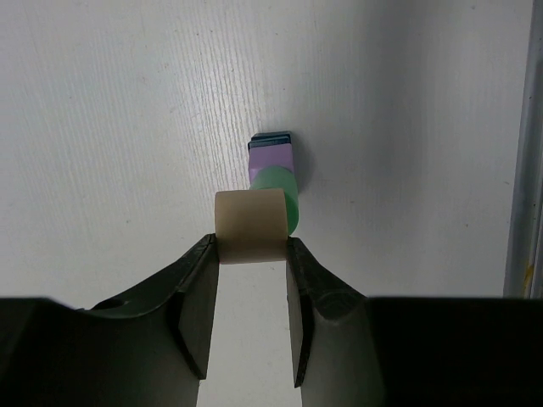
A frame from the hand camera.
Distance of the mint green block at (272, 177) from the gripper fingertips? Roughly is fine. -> The gap is 6 centimeters.
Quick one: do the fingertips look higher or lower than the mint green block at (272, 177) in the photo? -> In the photo, the fingertips appear lower than the mint green block at (272, 177).
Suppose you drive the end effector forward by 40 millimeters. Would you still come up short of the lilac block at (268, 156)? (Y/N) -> Y.
